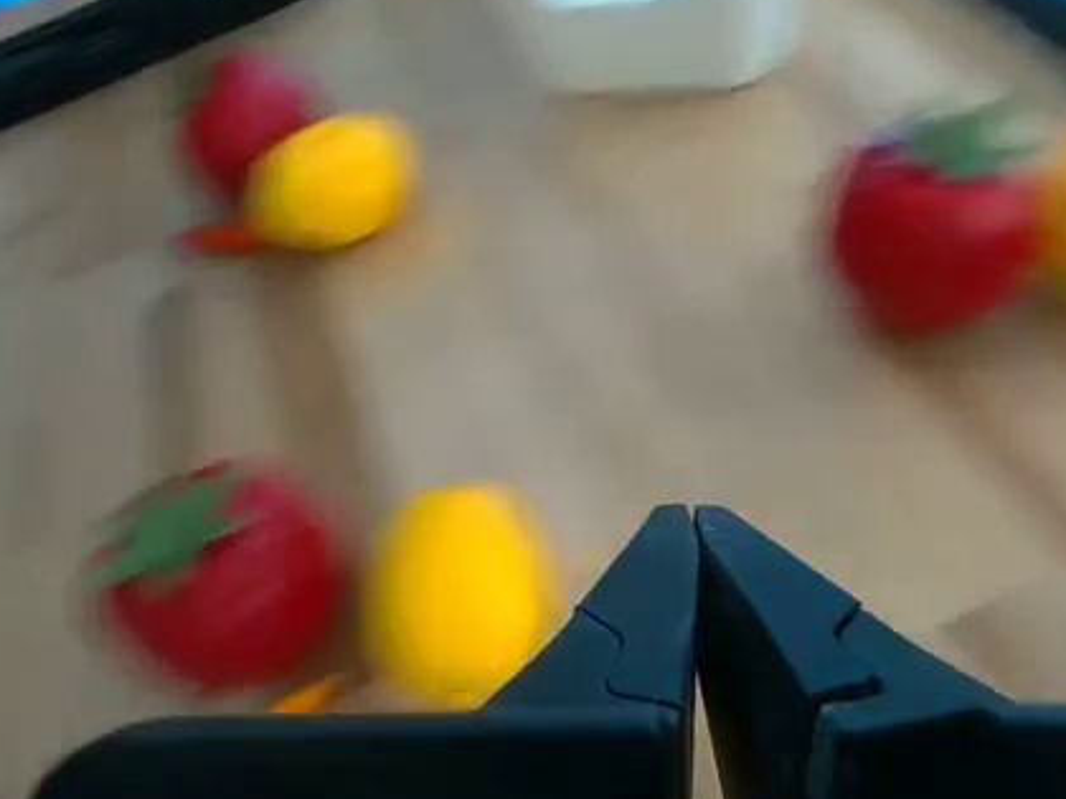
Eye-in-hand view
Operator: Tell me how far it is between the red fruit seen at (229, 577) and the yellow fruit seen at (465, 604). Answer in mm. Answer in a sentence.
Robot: As the crow flies, the red fruit seen at (229, 577) to the yellow fruit seen at (465, 604) is 65 mm.
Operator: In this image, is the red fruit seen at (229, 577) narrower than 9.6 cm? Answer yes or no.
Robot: Yes.
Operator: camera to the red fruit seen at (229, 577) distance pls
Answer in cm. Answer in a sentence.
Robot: In this image, the depth of the red fruit seen at (229, 577) is roughly 22.0 cm.
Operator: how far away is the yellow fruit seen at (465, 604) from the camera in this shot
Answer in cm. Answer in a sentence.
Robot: Seen from the camera, the yellow fruit seen at (465, 604) lies at a depth of 21.7 cm.
